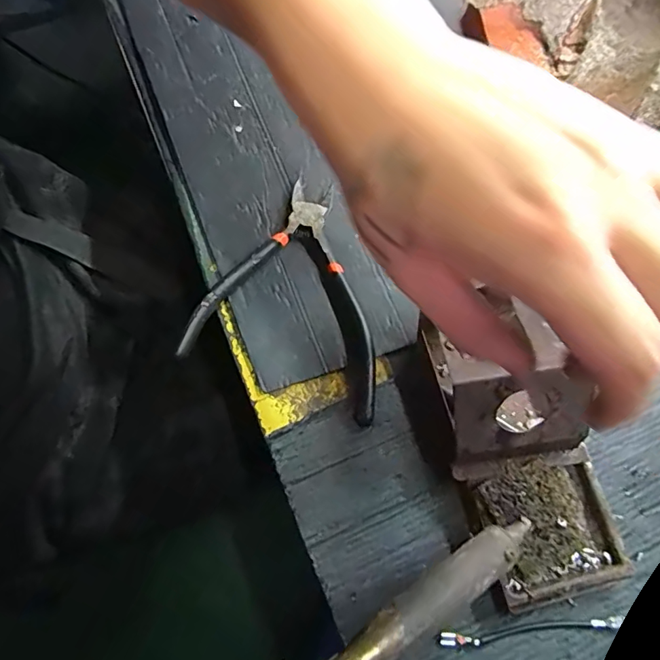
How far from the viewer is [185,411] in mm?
423

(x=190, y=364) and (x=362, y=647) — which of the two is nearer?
(x=362, y=647)

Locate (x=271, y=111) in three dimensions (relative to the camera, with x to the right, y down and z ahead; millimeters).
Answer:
(-43, -161, 364)

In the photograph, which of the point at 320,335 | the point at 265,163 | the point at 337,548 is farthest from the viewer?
the point at 265,163

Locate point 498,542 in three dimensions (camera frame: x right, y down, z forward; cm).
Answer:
(8.1, 10.2, 23.7)

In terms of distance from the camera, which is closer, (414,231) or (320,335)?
(414,231)

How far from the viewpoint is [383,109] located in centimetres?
14.4

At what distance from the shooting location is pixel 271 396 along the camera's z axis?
1.007 feet

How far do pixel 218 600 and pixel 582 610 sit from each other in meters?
0.280

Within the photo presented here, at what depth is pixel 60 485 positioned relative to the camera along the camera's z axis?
0.378 metres

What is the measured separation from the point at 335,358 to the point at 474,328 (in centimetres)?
15.2

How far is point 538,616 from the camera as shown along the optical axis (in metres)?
0.270

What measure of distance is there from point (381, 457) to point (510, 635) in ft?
0.376

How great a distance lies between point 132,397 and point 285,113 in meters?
0.257

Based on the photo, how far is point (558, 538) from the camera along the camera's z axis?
10.43 inches

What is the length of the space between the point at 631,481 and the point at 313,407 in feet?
0.640

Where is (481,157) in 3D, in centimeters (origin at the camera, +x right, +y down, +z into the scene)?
(4.0, -4.6, 13.1)

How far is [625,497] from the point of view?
0.949ft

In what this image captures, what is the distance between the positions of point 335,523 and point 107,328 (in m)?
0.257

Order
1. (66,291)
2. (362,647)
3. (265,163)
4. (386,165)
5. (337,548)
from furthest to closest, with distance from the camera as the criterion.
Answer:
(66,291) → (265,163) → (337,548) → (362,647) → (386,165)

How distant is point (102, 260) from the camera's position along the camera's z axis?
0.436 m

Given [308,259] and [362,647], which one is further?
[308,259]

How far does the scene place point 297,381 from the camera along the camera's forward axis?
12.22 inches
